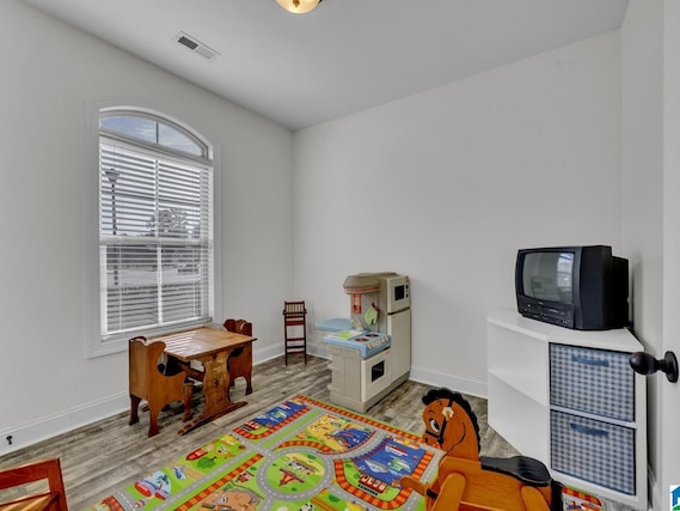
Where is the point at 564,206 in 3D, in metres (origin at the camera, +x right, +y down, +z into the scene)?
(1.72, -0.37, 2.31)

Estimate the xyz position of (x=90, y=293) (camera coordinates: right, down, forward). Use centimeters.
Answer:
(-185, 29, 244)

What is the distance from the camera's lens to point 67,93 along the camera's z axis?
91.9 inches

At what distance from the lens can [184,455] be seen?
2.00 m

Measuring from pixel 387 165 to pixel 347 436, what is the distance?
8.14 feet

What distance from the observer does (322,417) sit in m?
2.40

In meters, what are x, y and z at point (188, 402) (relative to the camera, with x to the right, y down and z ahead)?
(-1.12, 1.09, 2.39)

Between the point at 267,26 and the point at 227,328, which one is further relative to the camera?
the point at 227,328

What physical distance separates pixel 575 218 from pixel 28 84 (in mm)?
3923

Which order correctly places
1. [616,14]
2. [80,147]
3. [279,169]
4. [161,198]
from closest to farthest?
[616,14] → [80,147] → [161,198] → [279,169]

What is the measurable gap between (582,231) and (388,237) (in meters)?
1.64

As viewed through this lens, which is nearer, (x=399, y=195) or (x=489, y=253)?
(x=489, y=253)

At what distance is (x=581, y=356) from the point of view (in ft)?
5.31

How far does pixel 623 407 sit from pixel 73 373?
347 centimetres

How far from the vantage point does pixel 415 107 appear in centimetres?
307

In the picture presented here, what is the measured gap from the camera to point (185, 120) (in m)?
2.99

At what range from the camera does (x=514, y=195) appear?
2523 mm

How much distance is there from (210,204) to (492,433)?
3163 millimetres

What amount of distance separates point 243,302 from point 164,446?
5.25 ft

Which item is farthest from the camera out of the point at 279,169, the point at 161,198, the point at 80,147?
the point at 279,169

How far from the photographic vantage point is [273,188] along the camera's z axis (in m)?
3.84

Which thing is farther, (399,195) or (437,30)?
(399,195)

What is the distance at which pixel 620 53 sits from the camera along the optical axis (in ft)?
6.79
